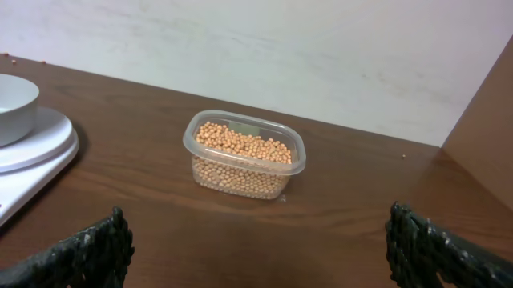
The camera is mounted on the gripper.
### If one sentence says the bowl @ <18, 89> is not left of centre and another says the bowl @ <18, 89> is not right of centre, which sentence is correct, the first or the second?
a. the first
b. the second
b

### Turning the image 90 degrees clockwise, in which half would the white scale @ <40, 154> land, bottom or top?
a. top
b. bottom
a

### Does the right side of the frame lie nearer to the bowl @ <18, 89> than the left side does?
a. yes
b. no
b

### Where would you grab the white scale @ <40, 154>, its right or left side, to pull it in toward the middle of the image?
a. left
b. right
b

